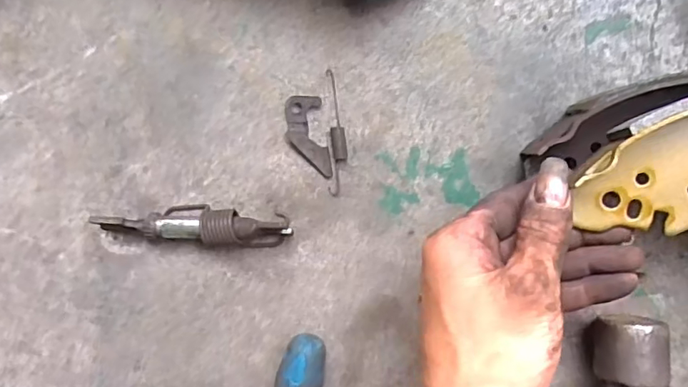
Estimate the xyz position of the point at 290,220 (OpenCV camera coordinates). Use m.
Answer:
(-0.034, 0.017, 0.343)

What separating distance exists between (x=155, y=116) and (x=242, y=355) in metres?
0.168

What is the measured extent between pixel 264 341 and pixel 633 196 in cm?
23.7

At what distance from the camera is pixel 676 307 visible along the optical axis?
32.2 centimetres

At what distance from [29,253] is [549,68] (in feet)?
1.191

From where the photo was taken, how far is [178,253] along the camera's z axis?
1.165ft

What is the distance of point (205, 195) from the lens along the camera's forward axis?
0.350 meters

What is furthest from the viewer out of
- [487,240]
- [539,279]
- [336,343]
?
[336,343]

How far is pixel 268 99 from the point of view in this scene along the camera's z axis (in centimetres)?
33.8

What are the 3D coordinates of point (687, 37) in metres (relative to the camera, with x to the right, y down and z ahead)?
(0.197, -0.089, 0.305)

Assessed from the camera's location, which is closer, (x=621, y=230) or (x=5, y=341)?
(x=621, y=230)

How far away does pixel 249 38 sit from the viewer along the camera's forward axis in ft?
1.102

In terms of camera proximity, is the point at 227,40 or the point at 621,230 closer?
the point at 621,230

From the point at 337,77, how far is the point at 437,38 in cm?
6.5

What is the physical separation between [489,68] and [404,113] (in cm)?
5.7

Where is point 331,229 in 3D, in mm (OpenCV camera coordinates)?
(-8, 23, 343)

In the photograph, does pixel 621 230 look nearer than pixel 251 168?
Yes

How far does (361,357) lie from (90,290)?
19.2 cm

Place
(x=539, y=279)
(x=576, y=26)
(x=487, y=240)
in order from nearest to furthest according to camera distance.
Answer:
(x=539, y=279) < (x=487, y=240) < (x=576, y=26)

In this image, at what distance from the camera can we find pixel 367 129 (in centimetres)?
33.4

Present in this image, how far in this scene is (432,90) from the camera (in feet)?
1.068

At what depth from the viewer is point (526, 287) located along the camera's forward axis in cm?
22.6

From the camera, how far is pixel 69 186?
0.362 meters
